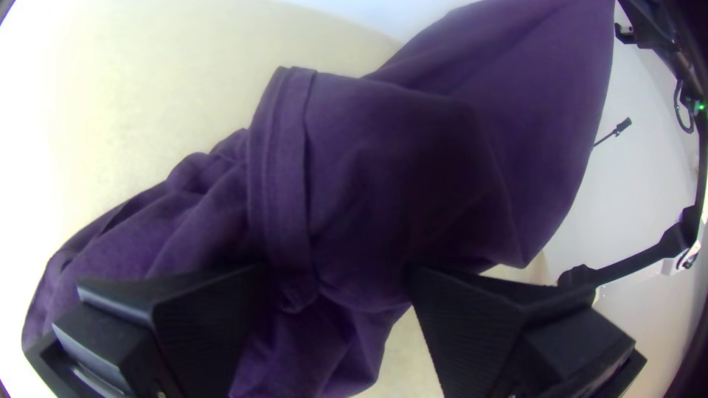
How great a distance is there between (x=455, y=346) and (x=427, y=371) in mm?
184

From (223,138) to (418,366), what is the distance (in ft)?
0.882

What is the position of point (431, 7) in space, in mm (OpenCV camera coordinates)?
(281, -582, 549)

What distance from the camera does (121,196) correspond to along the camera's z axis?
12.9 centimetres

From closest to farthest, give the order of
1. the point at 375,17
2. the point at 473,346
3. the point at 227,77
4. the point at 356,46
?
the point at 473,346 < the point at 227,77 < the point at 356,46 < the point at 375,17

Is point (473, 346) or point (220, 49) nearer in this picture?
point (473, 346)

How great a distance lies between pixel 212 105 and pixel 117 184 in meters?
0.109

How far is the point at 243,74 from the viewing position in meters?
0.230

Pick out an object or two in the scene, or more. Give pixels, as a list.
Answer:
- cloth (383, 169)

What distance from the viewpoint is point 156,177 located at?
149 millimetres

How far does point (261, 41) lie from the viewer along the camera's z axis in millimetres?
267

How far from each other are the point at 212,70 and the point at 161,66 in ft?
0.184

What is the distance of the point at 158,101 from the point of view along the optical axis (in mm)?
169

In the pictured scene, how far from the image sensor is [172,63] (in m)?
0.188

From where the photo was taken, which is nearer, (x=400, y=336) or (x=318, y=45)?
(x=400, y=336)

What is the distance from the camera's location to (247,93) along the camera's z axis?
0.222m

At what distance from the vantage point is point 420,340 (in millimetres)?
209

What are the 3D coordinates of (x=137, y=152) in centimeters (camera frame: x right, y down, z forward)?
(-15.0, -3.9, 14.6)
